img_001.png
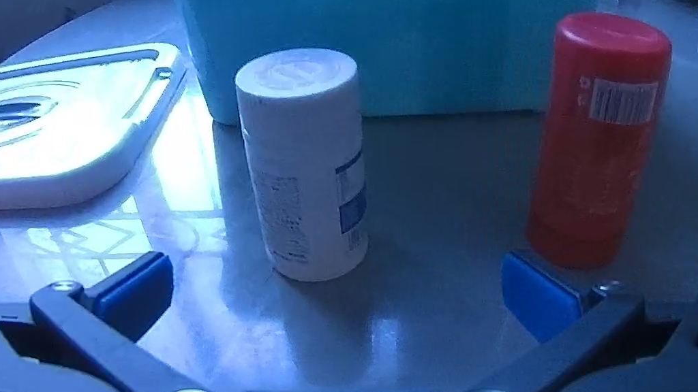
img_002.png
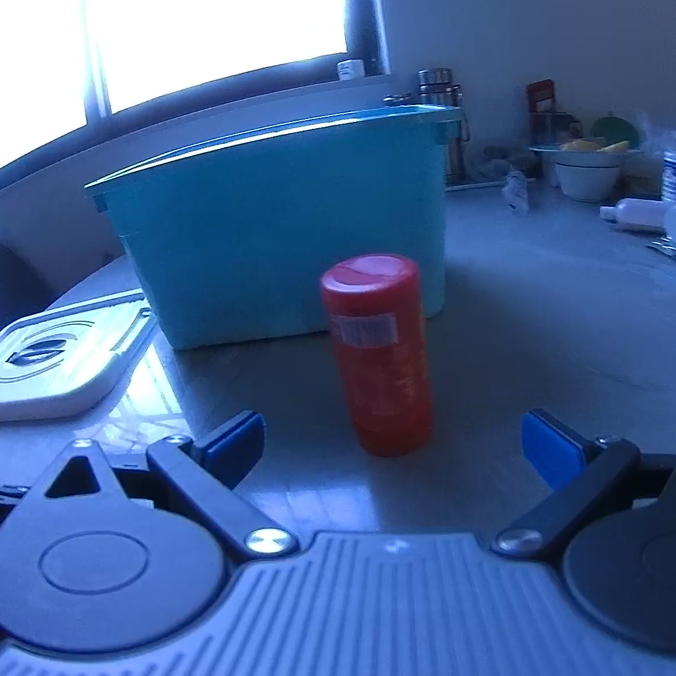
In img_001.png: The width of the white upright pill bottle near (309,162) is 4.4 cm.
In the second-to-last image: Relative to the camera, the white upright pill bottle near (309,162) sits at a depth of 18.3 cm.
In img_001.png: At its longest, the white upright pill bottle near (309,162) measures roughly 9.8 cm.
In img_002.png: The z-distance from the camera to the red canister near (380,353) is 20.0 cm.
